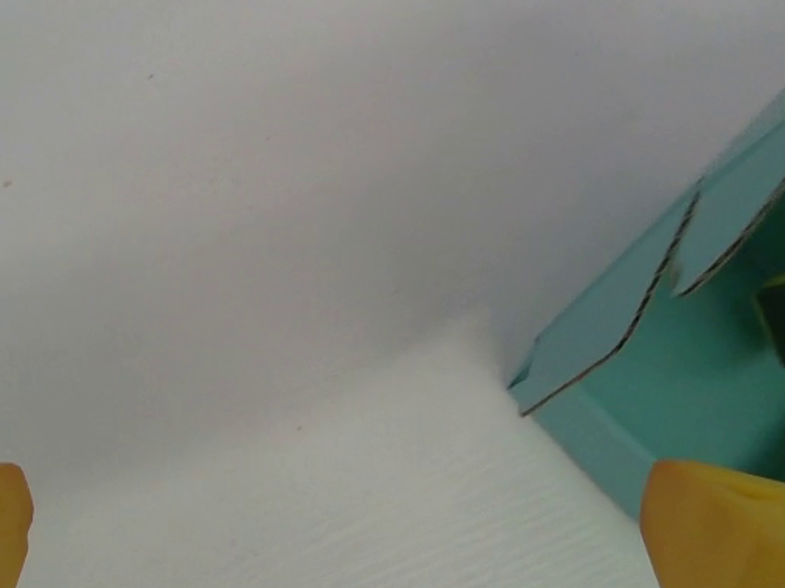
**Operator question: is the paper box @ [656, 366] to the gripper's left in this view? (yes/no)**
no

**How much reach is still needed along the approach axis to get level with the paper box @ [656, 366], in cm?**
15.1

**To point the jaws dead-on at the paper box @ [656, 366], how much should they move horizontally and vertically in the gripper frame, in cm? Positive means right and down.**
14.5, 8.1

